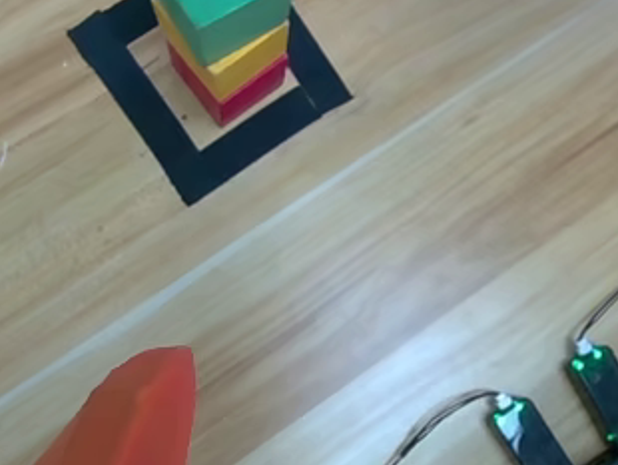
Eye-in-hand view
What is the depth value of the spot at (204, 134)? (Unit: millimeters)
roughly 408 millimeters
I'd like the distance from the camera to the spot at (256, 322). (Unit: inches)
roughly 15.6 inches
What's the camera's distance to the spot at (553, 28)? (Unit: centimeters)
roughly 43.1 centimeters
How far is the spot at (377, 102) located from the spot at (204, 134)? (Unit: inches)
roughly 3.6 inches
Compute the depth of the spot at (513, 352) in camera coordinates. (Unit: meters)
roughly 0.406 meters
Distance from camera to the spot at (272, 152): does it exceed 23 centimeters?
yep
